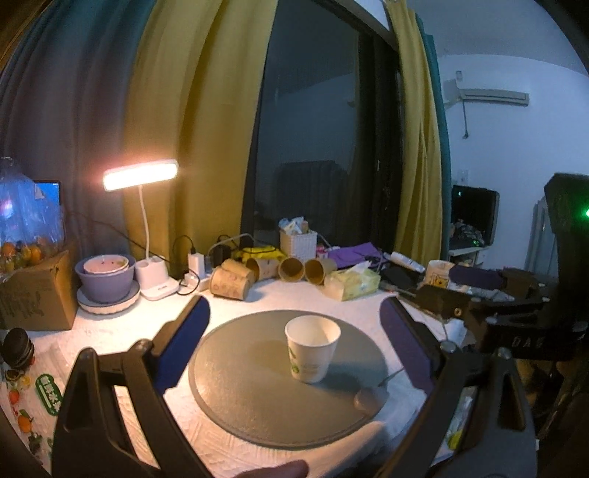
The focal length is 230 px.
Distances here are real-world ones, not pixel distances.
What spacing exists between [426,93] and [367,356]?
1474mm

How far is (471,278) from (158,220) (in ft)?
2.012

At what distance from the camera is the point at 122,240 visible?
0.453 metres

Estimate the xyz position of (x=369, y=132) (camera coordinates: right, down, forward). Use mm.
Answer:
(463, -642, 1209)

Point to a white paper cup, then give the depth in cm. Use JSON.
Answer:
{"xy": [312, 348], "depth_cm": 24.7}

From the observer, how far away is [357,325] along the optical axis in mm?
424

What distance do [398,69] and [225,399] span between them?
1.749m

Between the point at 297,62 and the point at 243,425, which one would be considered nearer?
the point at 243,425

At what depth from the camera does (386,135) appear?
115.4cm

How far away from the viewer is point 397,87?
3.558ft

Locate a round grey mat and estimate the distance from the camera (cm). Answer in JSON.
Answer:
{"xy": [257, 385], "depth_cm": 26.4}

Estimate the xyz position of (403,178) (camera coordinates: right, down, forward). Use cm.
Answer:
(61.5, -33.1, 112.4)

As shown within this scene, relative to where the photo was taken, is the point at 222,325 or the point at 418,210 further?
the point at 418,210

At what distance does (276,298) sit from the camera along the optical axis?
53.8cm

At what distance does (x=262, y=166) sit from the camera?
0.774 metres

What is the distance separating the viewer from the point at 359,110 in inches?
48.32

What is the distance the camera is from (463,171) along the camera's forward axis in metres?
1.591

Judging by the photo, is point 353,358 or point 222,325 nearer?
point 353,358

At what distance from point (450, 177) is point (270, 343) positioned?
1298 millimetres
